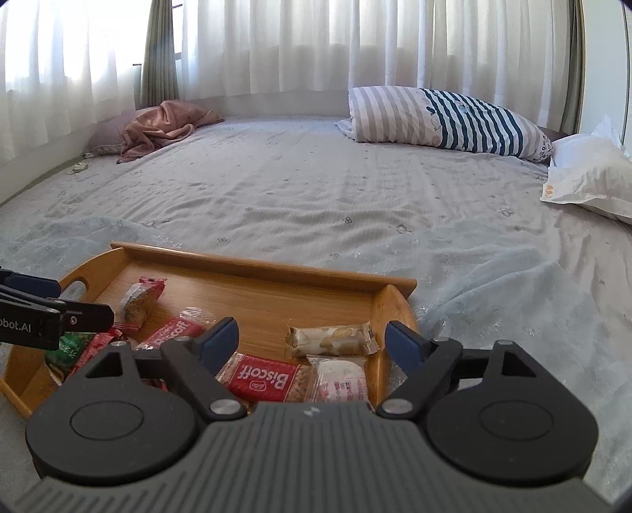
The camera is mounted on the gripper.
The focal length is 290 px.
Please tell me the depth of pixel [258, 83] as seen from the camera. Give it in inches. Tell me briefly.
The distance between the lens and pixel [258, 83] is 53.4 inches.

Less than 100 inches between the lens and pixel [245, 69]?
yes

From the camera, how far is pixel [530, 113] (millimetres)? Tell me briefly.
Along the camera's viewing axis, pixel [530, 113] is 1130 millimetres out.

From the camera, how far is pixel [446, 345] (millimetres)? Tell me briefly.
Along the camera's viewing axis, pixel [446, 345] is 89 millimetres out.

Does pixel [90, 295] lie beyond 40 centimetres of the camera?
no

